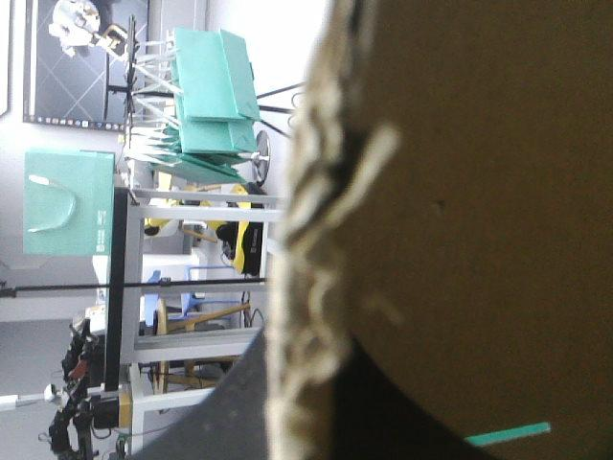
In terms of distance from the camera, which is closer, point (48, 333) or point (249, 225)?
point (249, 225)

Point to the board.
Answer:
(480, 193)

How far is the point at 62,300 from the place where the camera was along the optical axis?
4.969 meters

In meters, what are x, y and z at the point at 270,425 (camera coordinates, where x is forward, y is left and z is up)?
(0.066, 0.004, -0.030)

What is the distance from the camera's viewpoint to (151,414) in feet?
6.502

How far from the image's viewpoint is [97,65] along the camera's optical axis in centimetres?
484.6

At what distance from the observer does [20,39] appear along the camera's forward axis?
15.027ft

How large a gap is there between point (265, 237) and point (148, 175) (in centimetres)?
168.0

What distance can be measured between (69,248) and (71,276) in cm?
299.5

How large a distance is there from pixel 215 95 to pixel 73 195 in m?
0.733

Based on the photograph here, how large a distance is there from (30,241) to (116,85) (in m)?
0.770

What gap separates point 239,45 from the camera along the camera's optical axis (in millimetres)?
2233

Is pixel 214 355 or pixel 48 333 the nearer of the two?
pixel 214 355

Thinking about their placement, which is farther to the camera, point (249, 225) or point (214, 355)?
point (249, 225)

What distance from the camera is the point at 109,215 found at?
2059 mm

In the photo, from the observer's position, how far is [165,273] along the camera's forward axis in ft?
15.613

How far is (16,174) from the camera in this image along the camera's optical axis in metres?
4.632

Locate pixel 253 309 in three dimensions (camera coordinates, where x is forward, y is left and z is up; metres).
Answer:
(3.787, 0.393, -0.822)
